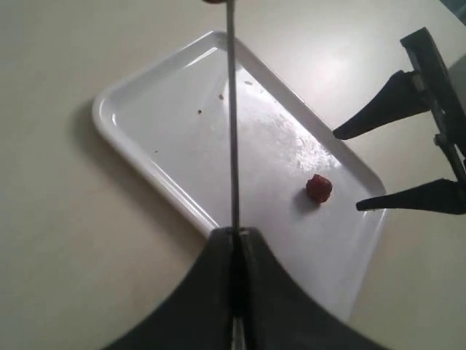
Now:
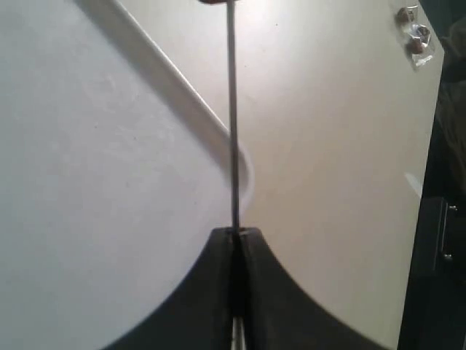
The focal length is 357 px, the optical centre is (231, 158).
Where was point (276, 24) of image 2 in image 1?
[373, 84]
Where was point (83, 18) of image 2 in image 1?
[275, 100]
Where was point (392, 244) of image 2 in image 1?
out of view
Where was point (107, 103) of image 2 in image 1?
[293, 141]
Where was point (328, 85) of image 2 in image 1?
[420, 119]
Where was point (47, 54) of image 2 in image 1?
[265, 119]
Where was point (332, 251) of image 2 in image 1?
[448, 234]
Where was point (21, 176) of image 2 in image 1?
[268, 177]
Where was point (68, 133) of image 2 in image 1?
[281, 156]
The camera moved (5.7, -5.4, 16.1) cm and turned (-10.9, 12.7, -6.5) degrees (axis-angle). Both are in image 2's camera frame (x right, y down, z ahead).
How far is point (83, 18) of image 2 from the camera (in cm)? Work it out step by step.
In image 1: (275, 100)
Lens distortion: small
Corrected for the turn = (275, 100) rotated by (10.9, -12.7, 6.5) degrees = (206, 29)
Parallax in x = 206 - 83 = 123 px
Pixels from centre = 206 - 231 = -25 px
Depth = (focal length · move right - pixels from centre · move ahead) / parallax = (357 · 5.7 - (-25) · 16.1) / 123 = (2034.9 - (-402.5)) / 123 = 2437.4 / 123 = 19.8 cm
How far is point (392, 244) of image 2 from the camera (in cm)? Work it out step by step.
In image 1: out of view, so can't triangulate
Depth ≈ 37.7 cm
